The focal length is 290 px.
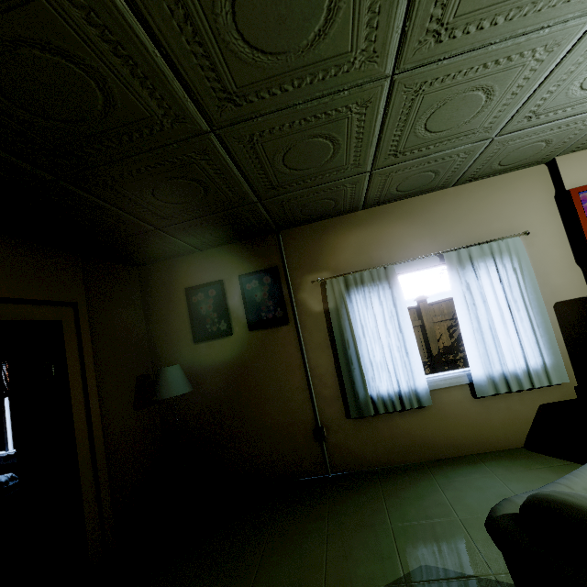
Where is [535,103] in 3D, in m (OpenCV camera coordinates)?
(1.67, -1.32, 2.03)

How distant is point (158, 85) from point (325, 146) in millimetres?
1087

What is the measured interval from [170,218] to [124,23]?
1.67m

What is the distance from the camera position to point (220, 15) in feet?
3.54

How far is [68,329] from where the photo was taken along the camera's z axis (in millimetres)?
2584

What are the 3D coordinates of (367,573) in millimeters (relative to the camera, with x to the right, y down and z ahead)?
(475, 1804, 1890)

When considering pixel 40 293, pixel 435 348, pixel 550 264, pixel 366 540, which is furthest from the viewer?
pixel 435 348

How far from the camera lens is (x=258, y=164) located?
6.78 ft

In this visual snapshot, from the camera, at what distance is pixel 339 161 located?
226 cm

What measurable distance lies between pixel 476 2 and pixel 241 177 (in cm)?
154

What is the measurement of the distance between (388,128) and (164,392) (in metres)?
3.05

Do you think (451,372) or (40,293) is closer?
(40,293)

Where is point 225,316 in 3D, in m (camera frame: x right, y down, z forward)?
(-0.82, 0.28, 3.53)

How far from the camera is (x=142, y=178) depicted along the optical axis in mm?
1945

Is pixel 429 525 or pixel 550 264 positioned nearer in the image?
pixel 429 525

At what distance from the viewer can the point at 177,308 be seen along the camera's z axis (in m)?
3.64

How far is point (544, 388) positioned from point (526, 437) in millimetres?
521

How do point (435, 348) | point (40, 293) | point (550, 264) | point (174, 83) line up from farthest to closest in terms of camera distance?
point (435, 348) > point (550, 264) > point (40, 293) > point (174, 83)

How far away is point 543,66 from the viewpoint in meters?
1.69

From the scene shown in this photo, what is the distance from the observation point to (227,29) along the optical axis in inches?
44.6

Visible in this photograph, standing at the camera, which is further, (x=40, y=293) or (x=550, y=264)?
(x=550, y=264)

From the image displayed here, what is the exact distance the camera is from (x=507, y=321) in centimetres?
304

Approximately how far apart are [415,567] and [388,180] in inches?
116
